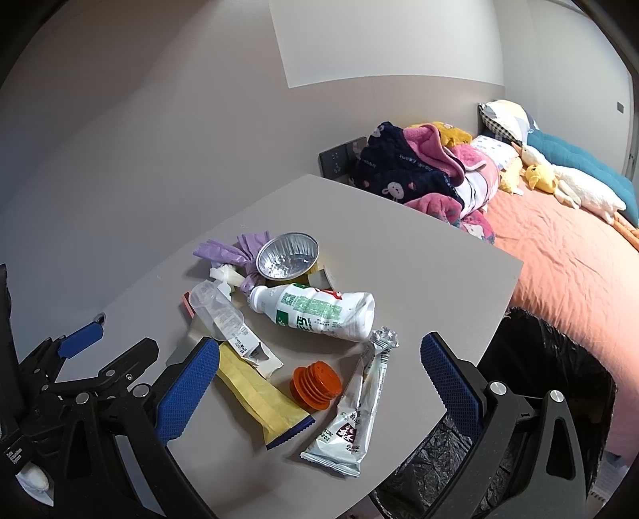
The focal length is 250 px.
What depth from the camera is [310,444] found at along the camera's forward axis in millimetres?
175

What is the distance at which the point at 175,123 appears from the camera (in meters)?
0.311

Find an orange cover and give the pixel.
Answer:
[571,260]

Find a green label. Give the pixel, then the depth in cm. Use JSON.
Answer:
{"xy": [320, 313], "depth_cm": 22.7}

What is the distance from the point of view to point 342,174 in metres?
0.626

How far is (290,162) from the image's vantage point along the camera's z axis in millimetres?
516

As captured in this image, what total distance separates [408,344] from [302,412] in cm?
12.4

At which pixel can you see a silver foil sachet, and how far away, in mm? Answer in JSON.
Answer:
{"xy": [356, 415], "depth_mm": 180}

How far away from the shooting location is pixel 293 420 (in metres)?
0.176

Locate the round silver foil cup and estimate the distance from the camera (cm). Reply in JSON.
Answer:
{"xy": [288, 256], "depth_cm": 33.7}

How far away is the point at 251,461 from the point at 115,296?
421 millimetres

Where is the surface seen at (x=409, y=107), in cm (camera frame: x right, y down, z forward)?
(31.1, -56.4, 68.0)

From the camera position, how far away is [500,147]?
3.328 feet

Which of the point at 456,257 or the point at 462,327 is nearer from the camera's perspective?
the point at 462,327

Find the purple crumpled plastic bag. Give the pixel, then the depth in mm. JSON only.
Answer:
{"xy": [232, 254], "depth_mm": 334}

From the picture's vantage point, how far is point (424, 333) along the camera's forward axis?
234 mm

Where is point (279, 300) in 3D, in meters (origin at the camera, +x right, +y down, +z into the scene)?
(-0.042, 0.033, 0.245)

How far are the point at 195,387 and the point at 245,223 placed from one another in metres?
0.406

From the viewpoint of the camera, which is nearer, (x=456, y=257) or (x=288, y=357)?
(x=288, y=357)

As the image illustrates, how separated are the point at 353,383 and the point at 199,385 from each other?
153mm

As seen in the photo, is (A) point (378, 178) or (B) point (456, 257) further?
(A) point (378, 178)

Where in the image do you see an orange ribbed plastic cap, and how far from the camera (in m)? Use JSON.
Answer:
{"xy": [318, 385], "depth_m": 0.181}

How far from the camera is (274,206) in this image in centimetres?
47.4
